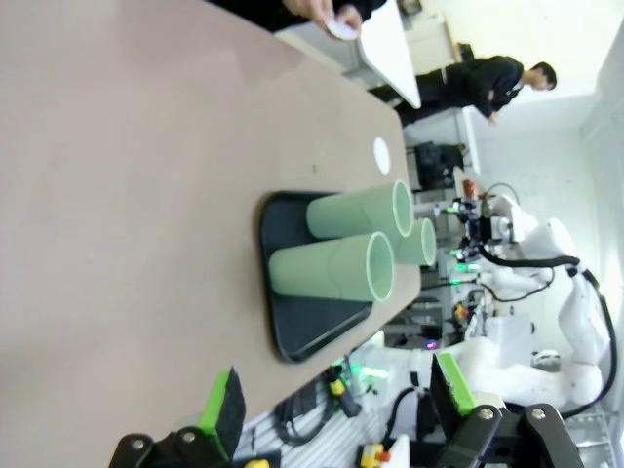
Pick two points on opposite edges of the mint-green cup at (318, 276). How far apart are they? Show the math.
Real size ≈ 17.6 cm
Edges: (272, 285), (394, 264)
Size in pixels = sqrt((394 - 272)^2 + (285 - 264)^2) = 124 px
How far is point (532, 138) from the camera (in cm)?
407.4
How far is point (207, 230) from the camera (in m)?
0.457
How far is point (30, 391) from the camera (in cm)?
21.4
